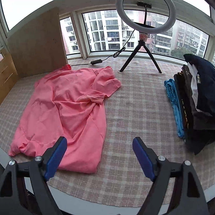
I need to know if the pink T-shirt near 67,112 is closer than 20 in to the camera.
Yes.
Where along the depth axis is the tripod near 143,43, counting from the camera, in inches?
About 14.4 in.
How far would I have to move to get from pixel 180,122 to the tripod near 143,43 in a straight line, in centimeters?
About 35.1 cm.
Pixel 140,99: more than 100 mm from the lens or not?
Yes.
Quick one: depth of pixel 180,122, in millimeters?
About 264 mm.
